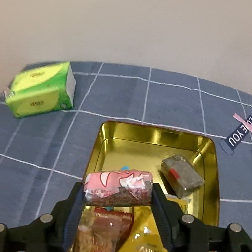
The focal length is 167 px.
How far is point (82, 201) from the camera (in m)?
0.106
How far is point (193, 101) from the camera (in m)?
0.331
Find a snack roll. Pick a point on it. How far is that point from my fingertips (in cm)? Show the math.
Where the fingertips would meet: pixel (116, 184), depth ≈ 13.1 cm
Snack roll: pixel (118, 187), depth ≈ 10.8 cm
Forward = object depth - fingertip depth = 10.8 - 13.1 = -2.3 cm
Right of the fingertips ≈ 0.1 cm
Down from the fingertips ≈ -0.4 cm
Straight-line distance = √(forward² + right² + down²) = √((-2.3)² + 0.1² + (-0.4)²) = 2.3 cm
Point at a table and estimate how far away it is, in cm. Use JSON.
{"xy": [16, 160], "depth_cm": 26.5}
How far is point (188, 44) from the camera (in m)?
0.316
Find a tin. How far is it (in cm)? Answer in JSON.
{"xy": [215, 171], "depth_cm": 20.0}
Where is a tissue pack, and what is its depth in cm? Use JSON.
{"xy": [42, 90], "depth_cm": 27.4}
